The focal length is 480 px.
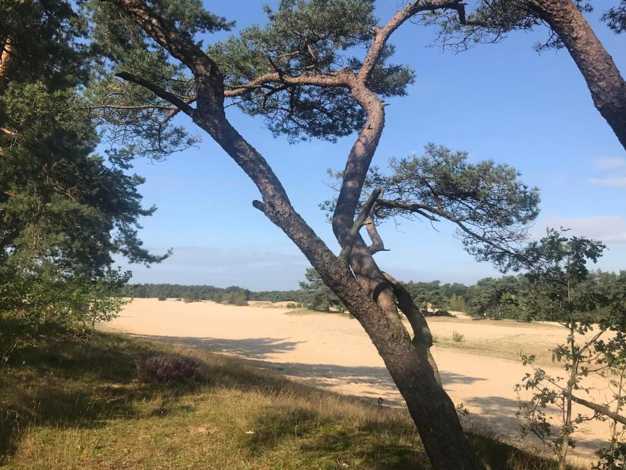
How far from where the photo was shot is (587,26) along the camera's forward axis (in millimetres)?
3038

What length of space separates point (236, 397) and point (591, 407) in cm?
508

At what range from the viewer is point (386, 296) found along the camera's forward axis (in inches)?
158

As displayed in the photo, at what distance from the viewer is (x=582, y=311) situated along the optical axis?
4280 millimetres

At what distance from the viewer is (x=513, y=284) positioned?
5546 millimetres

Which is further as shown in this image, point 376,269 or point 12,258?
point 12,258

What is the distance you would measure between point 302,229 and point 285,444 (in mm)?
2863

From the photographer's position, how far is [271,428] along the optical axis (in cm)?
581

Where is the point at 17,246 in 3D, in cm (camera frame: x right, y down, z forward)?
(-963, 38, 1508)

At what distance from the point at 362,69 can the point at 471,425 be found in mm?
5512

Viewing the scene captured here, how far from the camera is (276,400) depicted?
24.3 ft

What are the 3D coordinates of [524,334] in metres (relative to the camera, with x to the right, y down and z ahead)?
(14.06, 6.63, 32.59)

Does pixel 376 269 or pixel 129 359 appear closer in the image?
pixel 376 269

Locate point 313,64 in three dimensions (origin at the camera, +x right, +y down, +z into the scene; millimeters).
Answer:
(4, -2452, 6809)

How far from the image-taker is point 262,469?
453 centimetres

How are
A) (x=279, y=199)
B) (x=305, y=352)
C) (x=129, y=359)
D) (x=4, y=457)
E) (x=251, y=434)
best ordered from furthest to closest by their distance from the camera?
(x=305, y=352), (x=129, y=359), (x=251, y=434), (x=4, y=457), (x=279, y=199)

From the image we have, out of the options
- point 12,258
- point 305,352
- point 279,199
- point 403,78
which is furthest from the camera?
point 305,352

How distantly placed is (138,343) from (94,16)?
8.38m

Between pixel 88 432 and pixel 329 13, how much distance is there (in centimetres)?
627

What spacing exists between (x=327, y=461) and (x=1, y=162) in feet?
30.6

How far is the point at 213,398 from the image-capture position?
7212 millimetres

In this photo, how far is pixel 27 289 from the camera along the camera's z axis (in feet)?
21.6

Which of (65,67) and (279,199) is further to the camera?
(65,67)
